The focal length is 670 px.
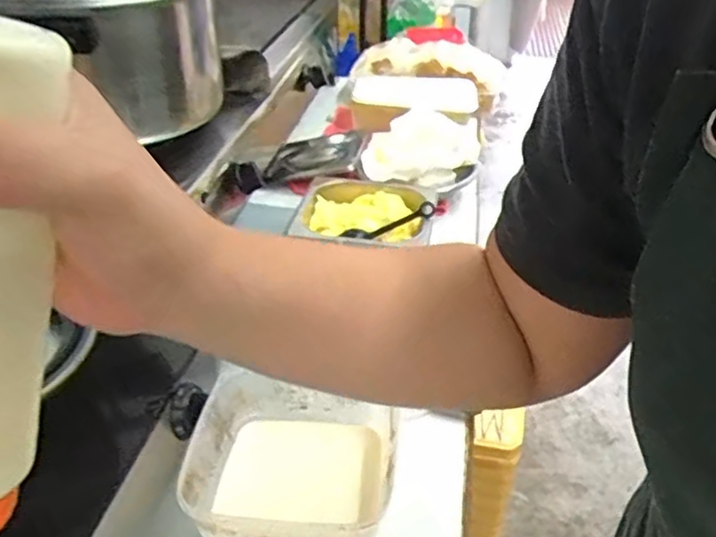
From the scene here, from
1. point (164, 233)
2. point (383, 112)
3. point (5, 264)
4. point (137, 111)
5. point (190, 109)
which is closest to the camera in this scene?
point (5, 264)

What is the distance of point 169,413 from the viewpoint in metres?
0.562

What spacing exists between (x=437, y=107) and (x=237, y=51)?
1.119 feet

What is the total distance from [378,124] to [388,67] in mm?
178

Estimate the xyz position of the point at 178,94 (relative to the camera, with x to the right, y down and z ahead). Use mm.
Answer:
(-220, -215, 850)

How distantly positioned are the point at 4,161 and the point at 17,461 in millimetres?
108

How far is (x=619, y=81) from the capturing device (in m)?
0.231

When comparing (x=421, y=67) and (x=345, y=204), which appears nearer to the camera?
(x=345, y=204)

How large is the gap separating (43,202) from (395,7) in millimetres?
1369

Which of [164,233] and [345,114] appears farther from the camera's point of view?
[345,114]

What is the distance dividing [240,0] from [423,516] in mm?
981

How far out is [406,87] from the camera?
111.4 centimetres

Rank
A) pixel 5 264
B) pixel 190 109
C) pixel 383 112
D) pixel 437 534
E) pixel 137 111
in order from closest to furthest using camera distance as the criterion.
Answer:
pixel 5 264 < pixel 437 534 < pixel 137 111 < pixel 190 109 < pixel 383 112

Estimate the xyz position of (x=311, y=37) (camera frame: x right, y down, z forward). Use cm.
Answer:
(-7.9, -40.3, 118.2)

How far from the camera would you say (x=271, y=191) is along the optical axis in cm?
94.7

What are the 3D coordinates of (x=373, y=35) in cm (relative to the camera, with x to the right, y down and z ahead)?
(3.9, -55.0, 158.1)

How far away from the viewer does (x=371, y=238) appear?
81.2 cm

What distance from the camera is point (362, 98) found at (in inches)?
43.80

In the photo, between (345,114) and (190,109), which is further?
(345,114)

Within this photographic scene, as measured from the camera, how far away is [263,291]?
10.41 inches

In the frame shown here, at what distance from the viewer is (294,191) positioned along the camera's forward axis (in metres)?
0.977

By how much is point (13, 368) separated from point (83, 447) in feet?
1.100

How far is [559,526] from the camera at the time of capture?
1.321 m
